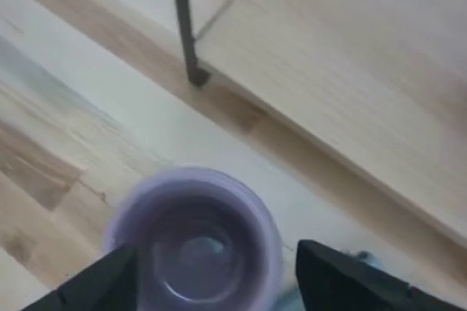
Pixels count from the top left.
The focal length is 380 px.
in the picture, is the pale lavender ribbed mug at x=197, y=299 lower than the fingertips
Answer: yes
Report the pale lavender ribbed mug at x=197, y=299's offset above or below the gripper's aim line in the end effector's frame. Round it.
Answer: down 4 inches
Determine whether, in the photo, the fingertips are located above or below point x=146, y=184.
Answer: below
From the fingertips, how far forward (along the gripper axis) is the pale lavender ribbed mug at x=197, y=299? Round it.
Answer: 5 inches
